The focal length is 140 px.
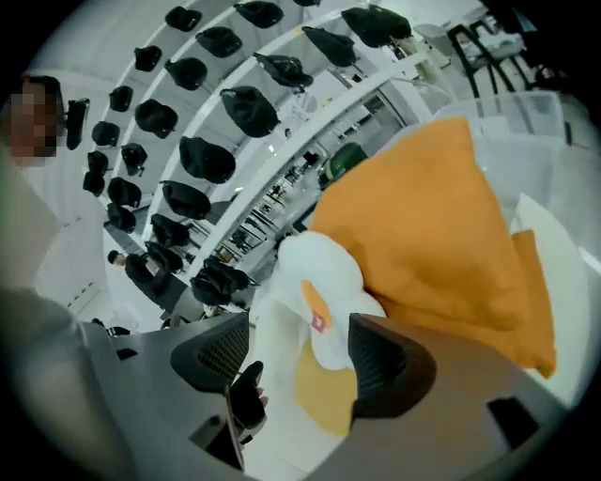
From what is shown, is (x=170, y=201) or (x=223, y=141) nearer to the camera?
(x=170, y=201)

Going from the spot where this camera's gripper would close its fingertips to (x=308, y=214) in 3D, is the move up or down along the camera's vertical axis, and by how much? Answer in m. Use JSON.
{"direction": "up", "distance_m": 0.213}

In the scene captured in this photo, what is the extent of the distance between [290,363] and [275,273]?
628mm

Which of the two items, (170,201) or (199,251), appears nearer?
(170,201)

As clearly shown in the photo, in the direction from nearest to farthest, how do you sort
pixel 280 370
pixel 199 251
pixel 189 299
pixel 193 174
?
1. pixel 280 370
2. pixel 193 174
3. pixel 199 251
4. pixel 189 299

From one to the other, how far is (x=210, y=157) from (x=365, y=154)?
2.833ft

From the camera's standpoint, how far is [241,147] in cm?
90.7

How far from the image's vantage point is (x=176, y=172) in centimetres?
48.4

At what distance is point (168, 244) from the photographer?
52.6 centimetres

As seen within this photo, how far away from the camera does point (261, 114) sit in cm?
36.7

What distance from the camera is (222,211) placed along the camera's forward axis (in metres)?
1.600

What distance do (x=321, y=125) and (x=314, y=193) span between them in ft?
1.182

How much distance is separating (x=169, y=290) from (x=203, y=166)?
1616 mm

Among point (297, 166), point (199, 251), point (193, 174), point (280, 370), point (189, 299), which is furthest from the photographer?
point (297, 166)

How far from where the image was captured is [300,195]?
80.6cm

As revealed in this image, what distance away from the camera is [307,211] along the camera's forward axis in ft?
2.588

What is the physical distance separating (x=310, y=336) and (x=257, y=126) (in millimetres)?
722

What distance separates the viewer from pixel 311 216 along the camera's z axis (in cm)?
80.4

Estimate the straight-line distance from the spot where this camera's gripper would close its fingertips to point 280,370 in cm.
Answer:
40.9

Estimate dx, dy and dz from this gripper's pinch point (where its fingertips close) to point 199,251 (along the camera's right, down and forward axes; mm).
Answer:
(-489, -9, 523)

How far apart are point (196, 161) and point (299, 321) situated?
0.677 m

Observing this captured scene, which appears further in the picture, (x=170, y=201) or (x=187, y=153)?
(x=170, y=201)

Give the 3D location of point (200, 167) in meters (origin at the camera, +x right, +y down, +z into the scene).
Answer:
(-0.345, -0.265, 0.408)

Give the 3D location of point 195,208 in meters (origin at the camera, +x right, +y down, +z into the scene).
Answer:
(-0.424, -0.143, 0.505)

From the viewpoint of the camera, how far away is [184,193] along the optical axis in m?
0.462

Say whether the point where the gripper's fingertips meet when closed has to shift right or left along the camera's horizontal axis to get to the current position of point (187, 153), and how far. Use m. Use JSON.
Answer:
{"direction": "left", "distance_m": 0.388}

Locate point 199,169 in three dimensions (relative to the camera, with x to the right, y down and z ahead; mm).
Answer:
(-351, -261, 412)
